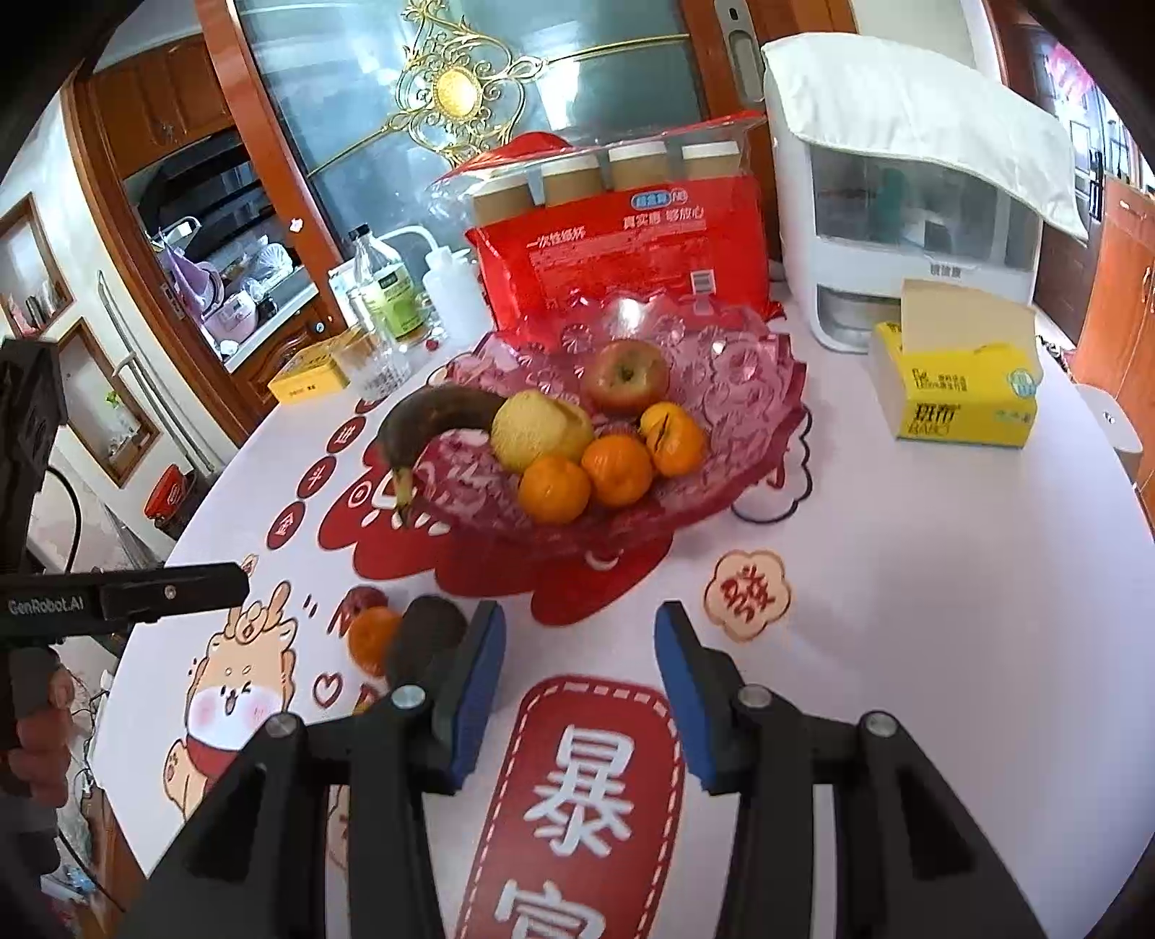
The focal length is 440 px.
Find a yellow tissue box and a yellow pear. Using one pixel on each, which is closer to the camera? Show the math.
Yellow tissue box: at (953, 391), depth ~ 21.8 cm
Yellow pear: at (537, 428), depth ~ 26.6 cm
Depths: 21.8 < 26.6
Closer: yellow tissue box
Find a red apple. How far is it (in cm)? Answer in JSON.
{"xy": [626, 376], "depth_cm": 30.8}
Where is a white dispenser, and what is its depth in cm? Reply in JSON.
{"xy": [902, 217], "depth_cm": 22.3}
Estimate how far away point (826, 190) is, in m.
0.232
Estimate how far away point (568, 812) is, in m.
0.179
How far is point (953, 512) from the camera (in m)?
0.217
